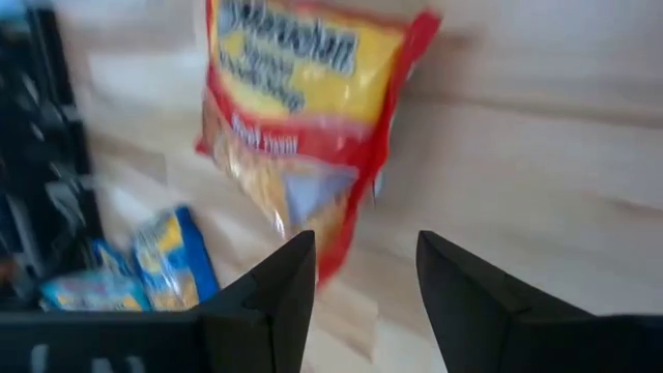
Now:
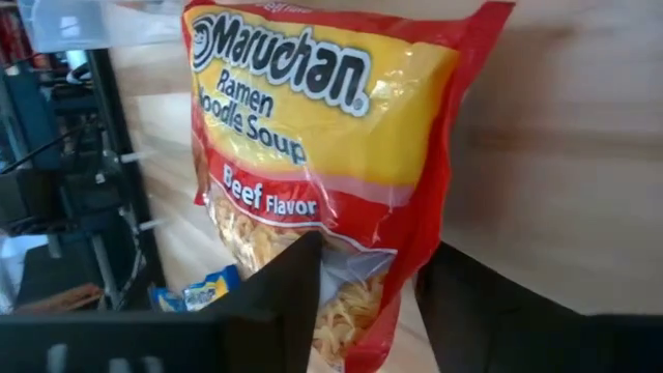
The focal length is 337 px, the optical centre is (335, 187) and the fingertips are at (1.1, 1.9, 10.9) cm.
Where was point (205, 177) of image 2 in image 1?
[213, 125]
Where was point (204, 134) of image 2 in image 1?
[221, 90]
